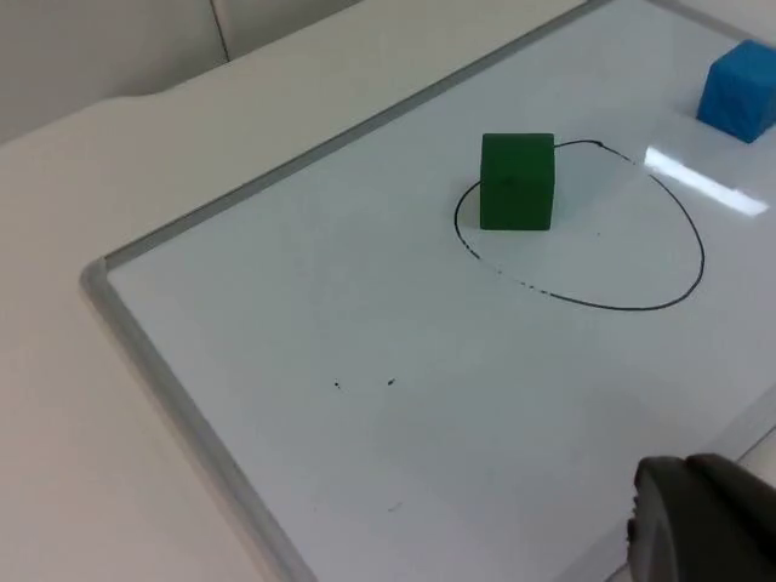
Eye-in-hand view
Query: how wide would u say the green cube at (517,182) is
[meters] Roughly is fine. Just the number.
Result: 0.05
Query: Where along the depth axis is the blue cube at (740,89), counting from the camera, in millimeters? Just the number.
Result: 559
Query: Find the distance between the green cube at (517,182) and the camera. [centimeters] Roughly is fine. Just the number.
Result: 51
